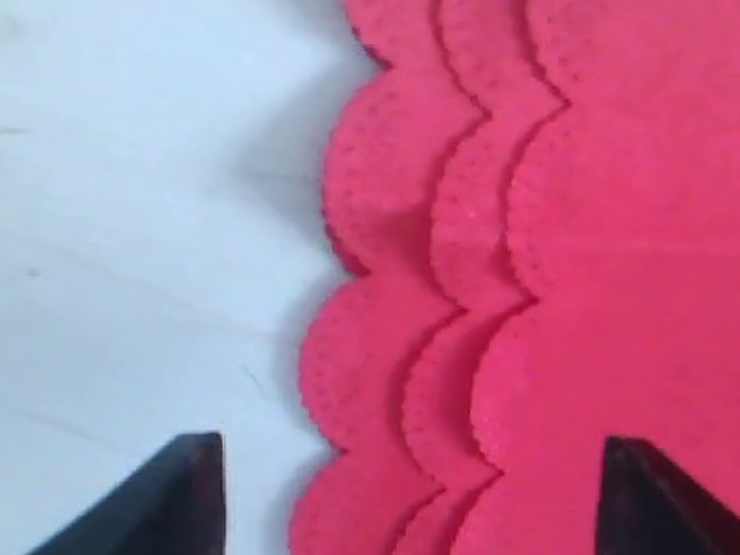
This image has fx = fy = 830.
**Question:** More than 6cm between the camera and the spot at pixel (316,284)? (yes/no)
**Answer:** yes

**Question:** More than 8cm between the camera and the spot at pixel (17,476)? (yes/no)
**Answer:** yes

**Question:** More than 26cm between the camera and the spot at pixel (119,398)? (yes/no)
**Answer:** no

